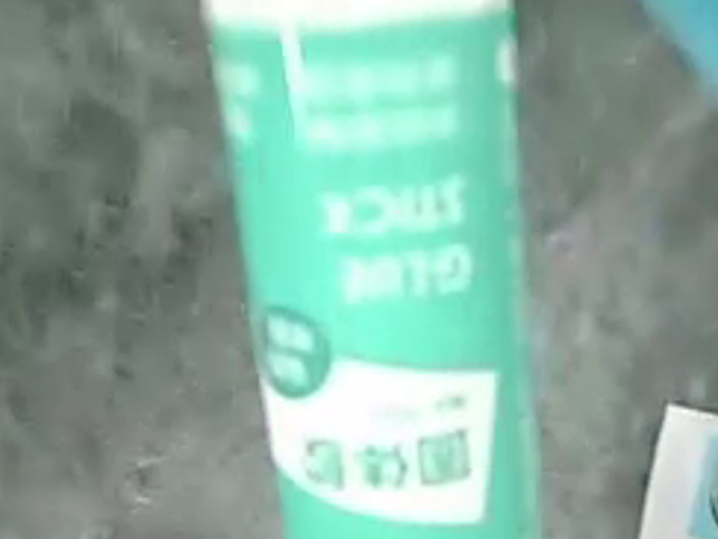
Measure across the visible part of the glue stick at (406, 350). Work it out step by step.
Physical size ≈ 2.1 cm
Edges: (261, 373), (525, 333)
Apparent size = √((525 - 261)² + (373 - 333)²) = 267 px
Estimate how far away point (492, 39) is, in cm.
9.6
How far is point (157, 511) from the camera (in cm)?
19.2
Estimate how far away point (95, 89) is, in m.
0.180
